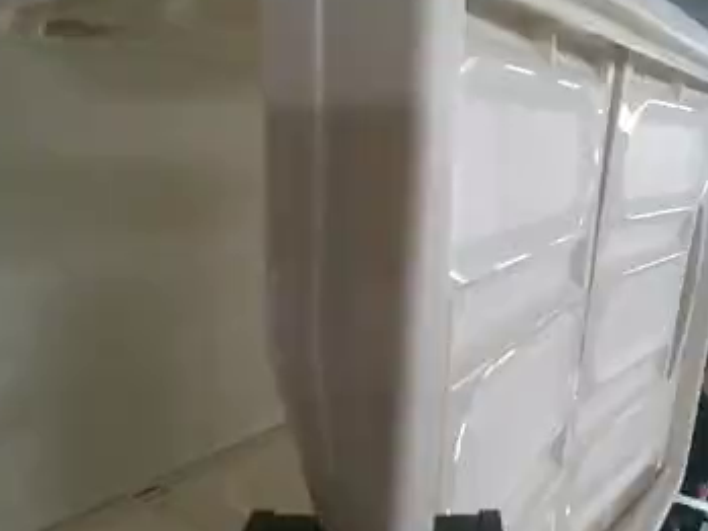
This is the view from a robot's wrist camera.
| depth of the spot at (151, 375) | 38.6 centimetres |
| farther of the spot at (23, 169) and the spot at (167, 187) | The spot at (167, 187) |
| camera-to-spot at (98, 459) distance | 36.8 centimetres |
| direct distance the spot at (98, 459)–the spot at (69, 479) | 1.6 centimetres |
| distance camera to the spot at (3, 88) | 30.1 centimetres |
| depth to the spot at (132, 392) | 37.8 centimetres |
